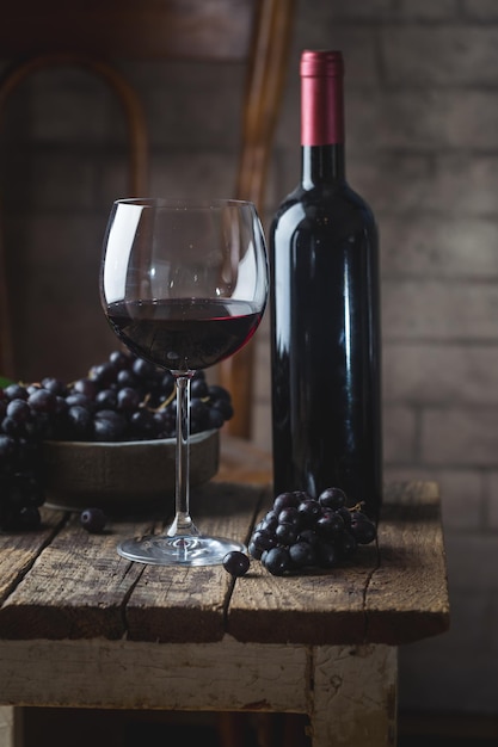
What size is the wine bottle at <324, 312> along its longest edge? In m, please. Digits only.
0.287
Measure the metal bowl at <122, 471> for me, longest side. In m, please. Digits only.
0.116
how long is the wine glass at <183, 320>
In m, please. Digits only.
0.223
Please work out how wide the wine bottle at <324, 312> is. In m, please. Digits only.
0.072
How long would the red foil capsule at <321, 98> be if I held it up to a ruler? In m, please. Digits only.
0.062
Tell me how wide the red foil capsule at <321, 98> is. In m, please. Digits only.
0.027
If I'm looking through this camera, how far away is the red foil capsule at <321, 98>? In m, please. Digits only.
1.160
